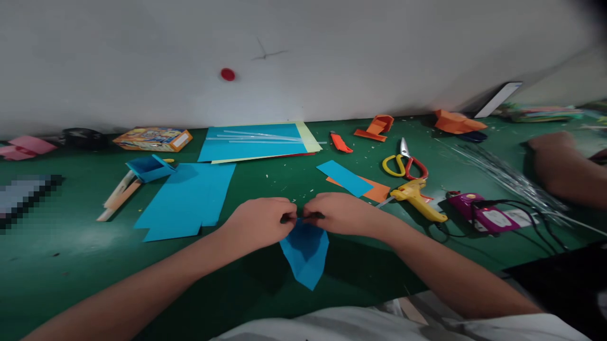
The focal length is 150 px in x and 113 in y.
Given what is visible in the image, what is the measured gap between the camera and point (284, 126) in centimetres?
53.4

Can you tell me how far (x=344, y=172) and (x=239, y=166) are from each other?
27.8cm

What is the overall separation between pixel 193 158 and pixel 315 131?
0.389 metres

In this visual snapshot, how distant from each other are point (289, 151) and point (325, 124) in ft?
0.795

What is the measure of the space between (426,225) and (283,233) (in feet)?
0.969

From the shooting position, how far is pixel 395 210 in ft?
1.088

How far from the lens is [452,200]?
1.103ft

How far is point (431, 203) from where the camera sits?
34.1 centimetres

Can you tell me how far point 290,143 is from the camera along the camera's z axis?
0.470m

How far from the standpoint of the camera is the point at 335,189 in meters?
0.363

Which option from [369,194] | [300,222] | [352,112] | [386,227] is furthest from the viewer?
[352,112]

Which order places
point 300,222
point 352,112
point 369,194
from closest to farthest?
point 300,222 → point 369,194 → point 352,112

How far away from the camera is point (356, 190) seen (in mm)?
359

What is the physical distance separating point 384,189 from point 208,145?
0.505 meters

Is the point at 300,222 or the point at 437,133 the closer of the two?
the point at 300,222

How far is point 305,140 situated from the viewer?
0.483m

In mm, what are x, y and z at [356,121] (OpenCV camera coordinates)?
(232, -268, 601)

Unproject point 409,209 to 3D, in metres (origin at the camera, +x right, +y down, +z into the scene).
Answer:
(0.241, 0.106, 0.330)

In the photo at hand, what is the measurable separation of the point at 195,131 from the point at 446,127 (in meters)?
0.879

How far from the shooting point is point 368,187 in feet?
1.211

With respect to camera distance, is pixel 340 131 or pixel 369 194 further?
pixel 340 131

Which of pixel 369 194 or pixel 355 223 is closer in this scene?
pixel 355 223

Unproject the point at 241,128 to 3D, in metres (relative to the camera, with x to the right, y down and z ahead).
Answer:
(-0.192, -0.197, 0.510)
